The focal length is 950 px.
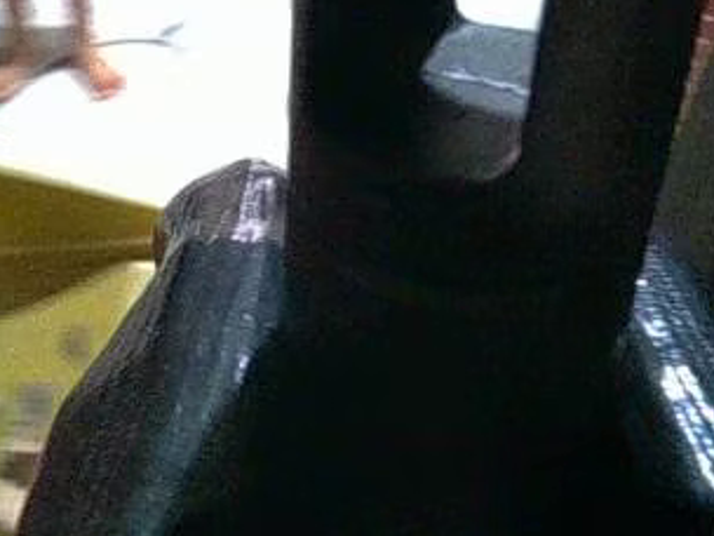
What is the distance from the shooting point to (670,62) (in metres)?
0.06

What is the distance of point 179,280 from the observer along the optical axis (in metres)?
0.07

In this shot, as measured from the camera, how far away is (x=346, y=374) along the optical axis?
63 mm

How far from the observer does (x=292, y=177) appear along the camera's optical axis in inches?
2.50

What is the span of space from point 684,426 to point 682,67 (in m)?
0.02

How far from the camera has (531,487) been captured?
0.07 meters

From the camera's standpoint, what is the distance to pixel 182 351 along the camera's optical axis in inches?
2.51

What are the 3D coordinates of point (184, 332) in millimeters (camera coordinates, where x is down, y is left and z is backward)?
(4, 12, -65)

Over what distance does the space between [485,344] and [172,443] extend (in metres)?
0.02

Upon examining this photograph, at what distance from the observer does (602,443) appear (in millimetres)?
66

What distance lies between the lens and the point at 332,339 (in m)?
0.06

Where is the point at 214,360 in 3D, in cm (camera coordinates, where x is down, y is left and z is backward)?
(0.6, 0.9, -6.3)

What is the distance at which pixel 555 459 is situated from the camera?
0.07m

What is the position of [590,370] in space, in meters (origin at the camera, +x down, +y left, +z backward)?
(0.006, -0.015, -0.063)
